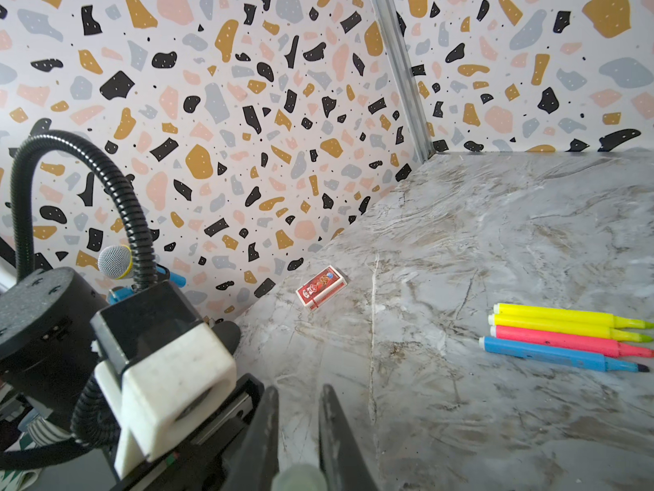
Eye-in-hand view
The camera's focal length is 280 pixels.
**Depth to the spot at (401, 99), please. Tell me briefly.**
Maybe 76 cm.

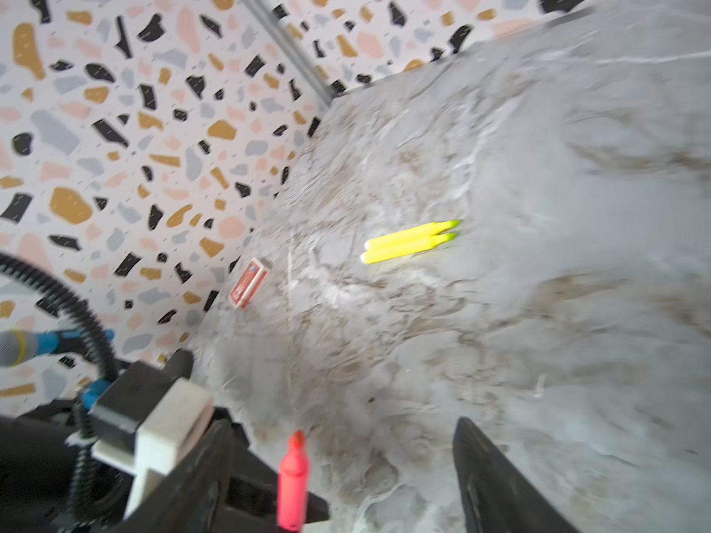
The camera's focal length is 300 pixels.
**Depth to the spot at (234, 225), please. Tell me briefly.**
Maybe 72 cm.

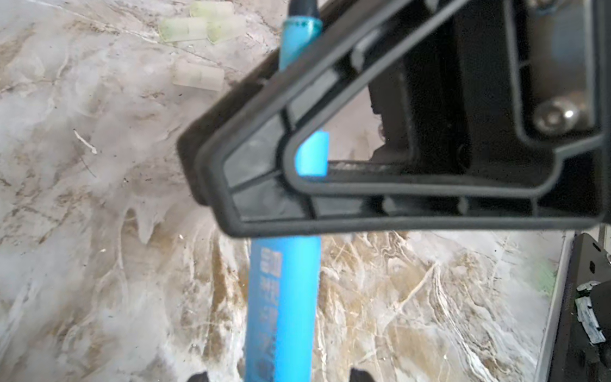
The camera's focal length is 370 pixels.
**Depth to the spot at (79, 225), please. Tell me briefly.**
Maybe 18 cm.

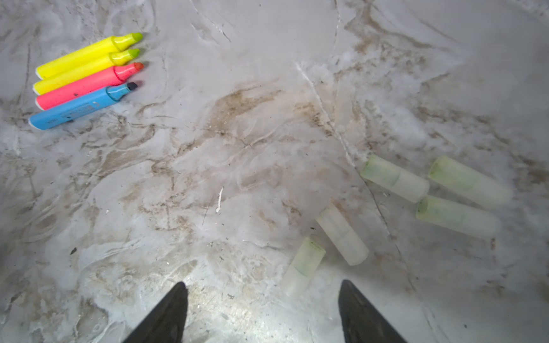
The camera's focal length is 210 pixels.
**Depth to the spot at (231, 315), please. Tell me briefly.**
Maybe 16 cm.

